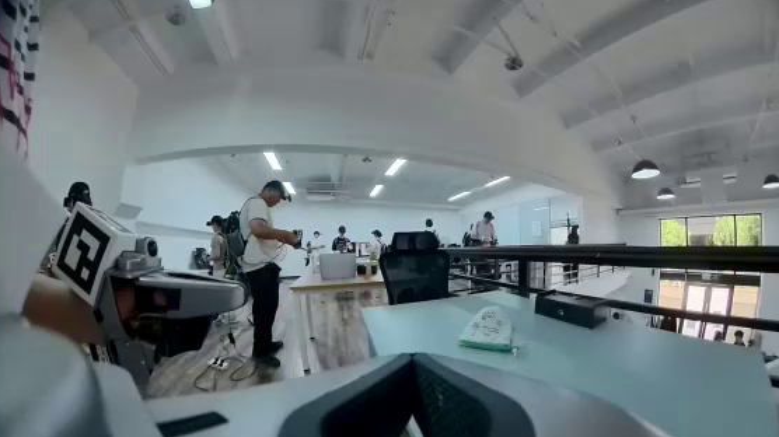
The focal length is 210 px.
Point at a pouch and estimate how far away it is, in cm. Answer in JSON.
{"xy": [491, 328], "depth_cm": 59.9}
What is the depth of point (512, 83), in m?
2.902
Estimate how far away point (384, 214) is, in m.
5.548
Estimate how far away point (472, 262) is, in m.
3.793
